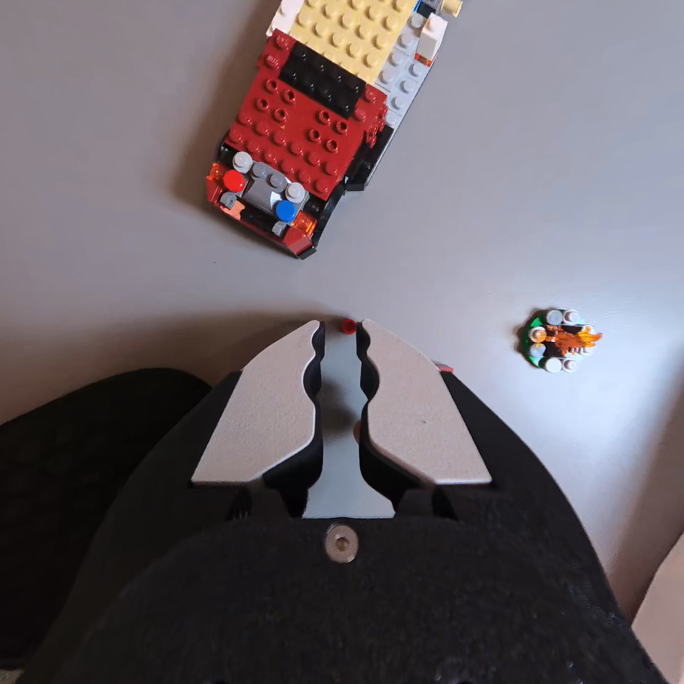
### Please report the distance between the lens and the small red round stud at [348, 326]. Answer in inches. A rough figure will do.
6 inches

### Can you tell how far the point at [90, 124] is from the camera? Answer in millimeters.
142 millimeters

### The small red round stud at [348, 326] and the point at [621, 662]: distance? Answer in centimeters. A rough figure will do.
13 centimeters

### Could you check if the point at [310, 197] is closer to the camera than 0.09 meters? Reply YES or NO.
NO

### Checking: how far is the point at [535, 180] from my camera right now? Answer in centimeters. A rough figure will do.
14 centimeters

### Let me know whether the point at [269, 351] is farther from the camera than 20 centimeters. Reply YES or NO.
NO

